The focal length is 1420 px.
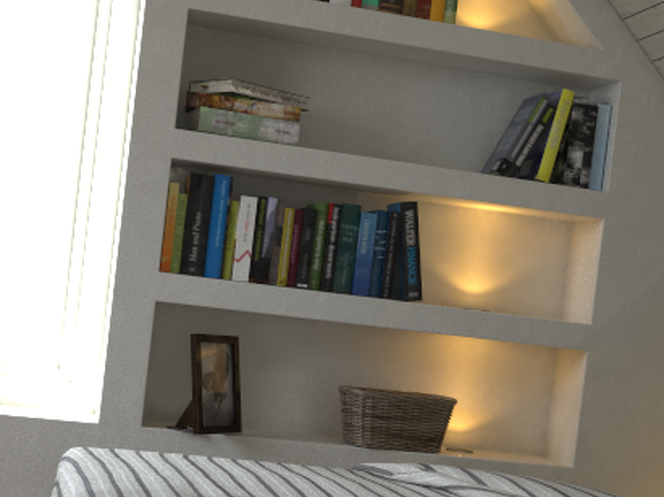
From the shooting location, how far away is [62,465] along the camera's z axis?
8.49 ft

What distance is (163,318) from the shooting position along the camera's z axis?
134 inches

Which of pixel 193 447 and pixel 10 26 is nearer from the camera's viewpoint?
pixel 193 447

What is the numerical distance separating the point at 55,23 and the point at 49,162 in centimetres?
33

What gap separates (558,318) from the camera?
3596 mm

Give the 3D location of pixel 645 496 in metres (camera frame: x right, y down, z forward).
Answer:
(0.77, 0.61, 3.42)

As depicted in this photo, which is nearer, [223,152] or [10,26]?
[223,152]

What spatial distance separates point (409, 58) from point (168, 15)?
62 cm

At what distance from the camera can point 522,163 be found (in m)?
3.40

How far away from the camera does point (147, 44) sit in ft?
10.5

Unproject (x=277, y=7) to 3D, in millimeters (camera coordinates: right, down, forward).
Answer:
(-121, -539, 3268)

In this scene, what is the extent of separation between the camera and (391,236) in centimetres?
333

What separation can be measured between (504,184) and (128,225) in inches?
34.7

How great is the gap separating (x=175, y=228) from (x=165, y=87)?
1.02 ft

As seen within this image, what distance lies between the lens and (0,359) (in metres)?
3.44

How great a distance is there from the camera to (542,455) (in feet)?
11.8

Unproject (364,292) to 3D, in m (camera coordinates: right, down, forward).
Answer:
(0.08, 0.11, 3.33)

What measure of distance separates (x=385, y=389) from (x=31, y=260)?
0.92 meters

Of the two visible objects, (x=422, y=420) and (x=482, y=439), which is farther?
(x=482, y=439)

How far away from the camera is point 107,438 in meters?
3.18

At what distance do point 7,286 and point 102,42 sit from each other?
0.63m
